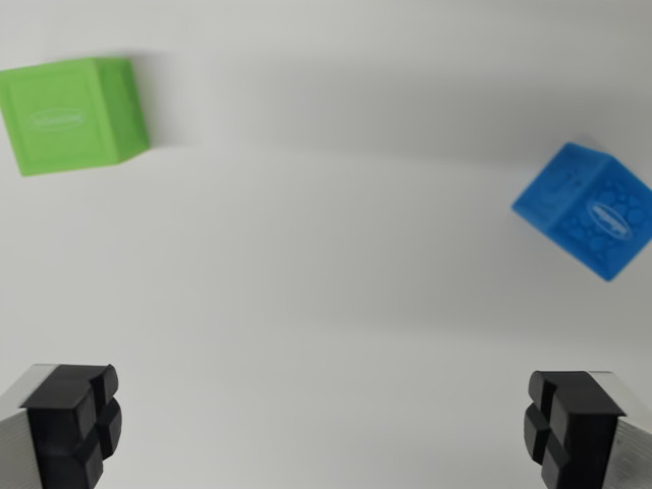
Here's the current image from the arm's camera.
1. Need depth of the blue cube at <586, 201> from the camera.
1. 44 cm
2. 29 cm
2. 29 cm
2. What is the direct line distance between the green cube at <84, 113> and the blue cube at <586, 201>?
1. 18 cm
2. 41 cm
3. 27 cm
3. 27 cm
